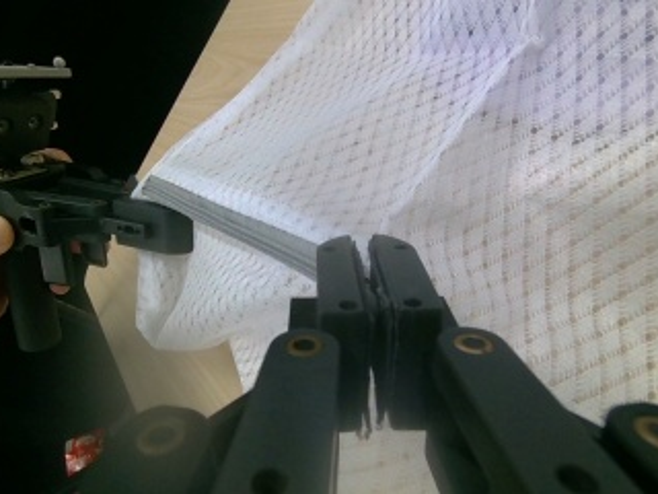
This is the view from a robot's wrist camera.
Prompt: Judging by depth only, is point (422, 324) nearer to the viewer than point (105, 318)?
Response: yes

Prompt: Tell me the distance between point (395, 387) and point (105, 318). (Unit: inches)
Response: ~15.6 in

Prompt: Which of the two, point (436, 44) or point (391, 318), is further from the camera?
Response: point (436, 44)

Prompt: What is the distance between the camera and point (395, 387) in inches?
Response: ~3.1 in

